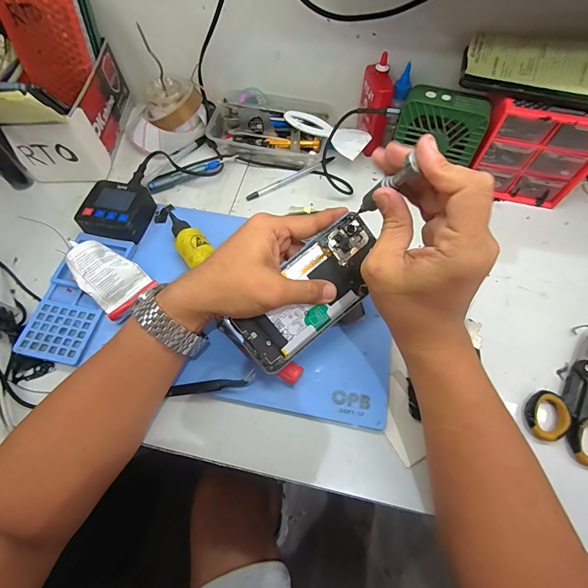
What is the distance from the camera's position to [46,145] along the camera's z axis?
41.7 cm

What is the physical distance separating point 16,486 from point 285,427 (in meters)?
0.21

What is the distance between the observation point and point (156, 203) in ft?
1.45

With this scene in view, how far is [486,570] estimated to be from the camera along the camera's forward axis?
0.777 ft

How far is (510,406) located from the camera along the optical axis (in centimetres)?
33.5

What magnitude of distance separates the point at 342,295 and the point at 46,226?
1.293ft

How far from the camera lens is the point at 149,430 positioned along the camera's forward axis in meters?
0.33

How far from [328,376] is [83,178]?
414 millimetres

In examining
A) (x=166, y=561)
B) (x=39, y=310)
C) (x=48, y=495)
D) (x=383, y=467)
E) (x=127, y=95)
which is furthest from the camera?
(x=166, y=561)

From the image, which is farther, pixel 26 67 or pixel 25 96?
pixel 26 67

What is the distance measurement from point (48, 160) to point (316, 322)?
16.15 inches

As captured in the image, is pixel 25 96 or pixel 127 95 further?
pixel 127 95

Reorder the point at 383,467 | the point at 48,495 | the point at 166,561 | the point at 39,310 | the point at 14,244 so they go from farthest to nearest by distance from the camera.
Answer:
the point at 166,561 → the point at 14,244 → the point at 39,310 → the point at 383,467 → the point at 48,495

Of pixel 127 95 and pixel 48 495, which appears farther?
pixel 127 95

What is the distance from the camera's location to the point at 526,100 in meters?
0.37

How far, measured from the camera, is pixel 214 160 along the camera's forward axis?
0.47 metres

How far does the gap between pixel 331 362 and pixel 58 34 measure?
1.649 ft

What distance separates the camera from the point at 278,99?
1.650 ft

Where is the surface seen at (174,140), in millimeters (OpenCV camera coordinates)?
(-169, -218, 479)

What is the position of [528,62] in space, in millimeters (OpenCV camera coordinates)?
(253, -250, 365)

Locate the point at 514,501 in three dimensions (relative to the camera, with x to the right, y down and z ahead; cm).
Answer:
(14.9, 14.0, 22.9)

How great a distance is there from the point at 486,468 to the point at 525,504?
0.101ft

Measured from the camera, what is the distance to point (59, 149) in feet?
1.38
